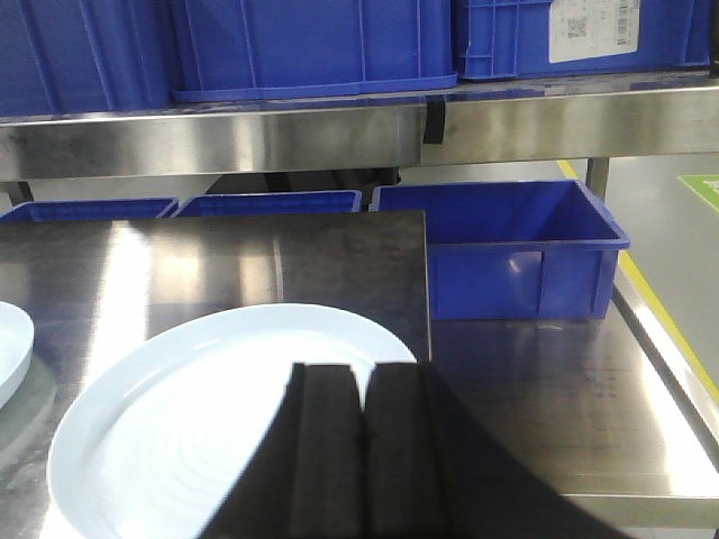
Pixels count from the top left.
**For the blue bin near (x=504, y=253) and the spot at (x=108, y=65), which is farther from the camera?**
The blue bin near (x=504, y=253) is the farther one.

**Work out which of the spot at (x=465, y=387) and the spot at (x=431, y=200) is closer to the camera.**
the spot at (x=465, y=387)

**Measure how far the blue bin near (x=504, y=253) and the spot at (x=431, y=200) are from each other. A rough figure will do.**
Roughly 0.27 m.

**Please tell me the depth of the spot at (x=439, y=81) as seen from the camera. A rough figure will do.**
The depth is 0.67 m.

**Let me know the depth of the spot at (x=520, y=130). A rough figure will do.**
It's 0.52 m away.

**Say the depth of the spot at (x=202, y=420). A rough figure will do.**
Approximately 0.31 m.

